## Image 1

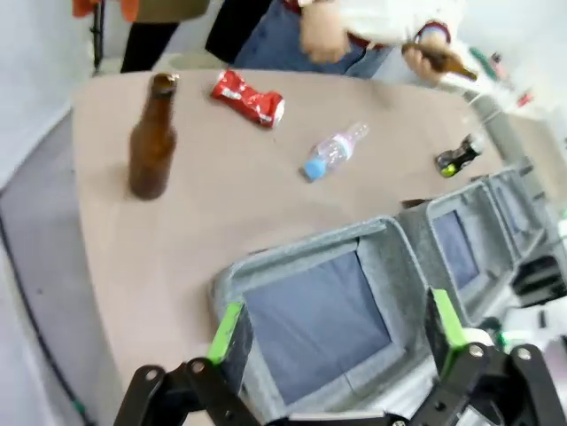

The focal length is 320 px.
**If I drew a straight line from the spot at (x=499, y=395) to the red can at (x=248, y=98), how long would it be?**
~56.4 cm

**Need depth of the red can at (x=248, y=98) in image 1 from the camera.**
~55.2 cm

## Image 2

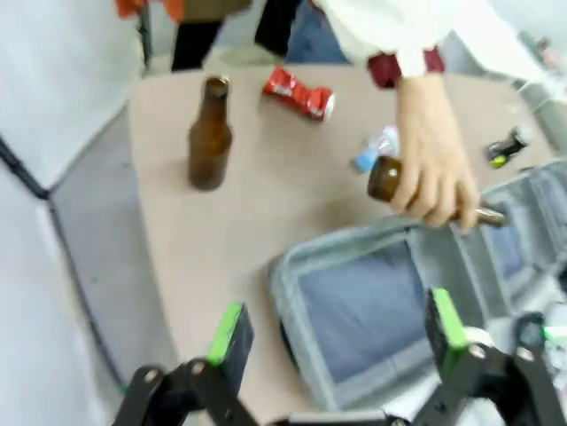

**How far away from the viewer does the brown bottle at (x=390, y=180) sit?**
~32.2 cm

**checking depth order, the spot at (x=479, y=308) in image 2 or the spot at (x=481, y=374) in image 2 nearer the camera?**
the spot at (x=481, y=374) in image 2

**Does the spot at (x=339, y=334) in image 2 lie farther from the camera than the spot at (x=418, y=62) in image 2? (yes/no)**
yes

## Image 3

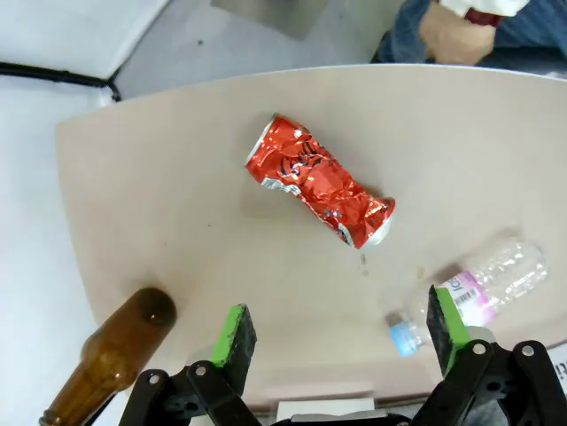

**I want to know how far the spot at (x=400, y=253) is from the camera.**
~31.7 cm

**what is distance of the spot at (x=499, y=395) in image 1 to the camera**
~7.7 cm

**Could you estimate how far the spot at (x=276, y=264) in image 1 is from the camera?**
~43.7 cm

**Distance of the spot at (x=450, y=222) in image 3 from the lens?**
~32.1 cm

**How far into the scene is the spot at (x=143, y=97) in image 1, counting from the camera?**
~51.4 cm

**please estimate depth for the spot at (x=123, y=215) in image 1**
~41.8 cm

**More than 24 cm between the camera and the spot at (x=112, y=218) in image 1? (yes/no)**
yes

